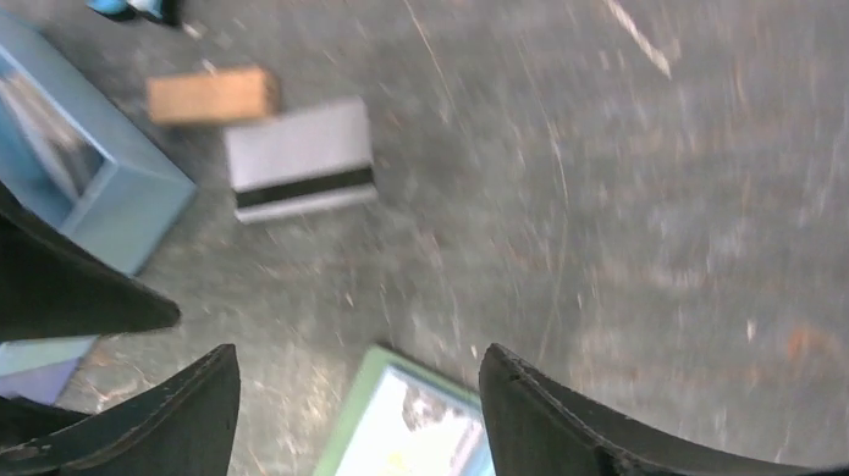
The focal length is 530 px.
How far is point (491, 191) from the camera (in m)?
0.264
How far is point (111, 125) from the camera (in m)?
0.290
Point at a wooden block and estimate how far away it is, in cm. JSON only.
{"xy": [225, 97], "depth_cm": 29.0}
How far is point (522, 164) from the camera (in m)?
0.258
